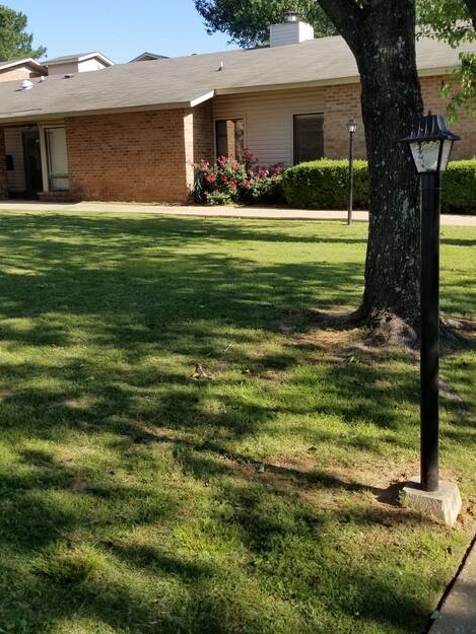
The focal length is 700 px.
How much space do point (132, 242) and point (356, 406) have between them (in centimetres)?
779

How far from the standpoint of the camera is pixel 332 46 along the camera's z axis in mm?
21139

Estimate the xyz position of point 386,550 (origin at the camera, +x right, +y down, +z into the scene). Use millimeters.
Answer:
(589, 926, 2862)

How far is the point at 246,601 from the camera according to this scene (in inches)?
100

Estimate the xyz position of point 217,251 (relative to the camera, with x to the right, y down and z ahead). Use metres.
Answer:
(-0.30, -0.99, 10.49)

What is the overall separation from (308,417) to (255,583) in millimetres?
1597

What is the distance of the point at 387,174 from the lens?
17.0ft

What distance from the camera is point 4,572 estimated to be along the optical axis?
8.81 feet

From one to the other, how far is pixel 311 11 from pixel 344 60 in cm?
2623

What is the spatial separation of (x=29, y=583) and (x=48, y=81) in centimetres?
2833

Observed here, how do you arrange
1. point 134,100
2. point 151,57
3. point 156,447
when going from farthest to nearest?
1. point 151,57
2. point 134,100
3. point 156,447

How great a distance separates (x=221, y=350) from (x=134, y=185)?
51.7ft

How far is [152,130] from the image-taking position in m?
19.6

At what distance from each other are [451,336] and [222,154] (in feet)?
51.9

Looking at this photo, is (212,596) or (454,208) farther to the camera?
(454,208)

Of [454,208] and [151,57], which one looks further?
[151,57]

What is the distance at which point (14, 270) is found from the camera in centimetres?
880

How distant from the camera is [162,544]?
2.88 meters

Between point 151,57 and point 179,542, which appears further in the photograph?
point 151,57

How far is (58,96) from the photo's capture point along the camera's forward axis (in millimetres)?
23403

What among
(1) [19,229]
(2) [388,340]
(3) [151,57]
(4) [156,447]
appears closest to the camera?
(4) [156,447]

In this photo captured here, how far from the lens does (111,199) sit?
21.0m

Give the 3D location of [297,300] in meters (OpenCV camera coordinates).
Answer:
(0.59, -0.16, 6.95)
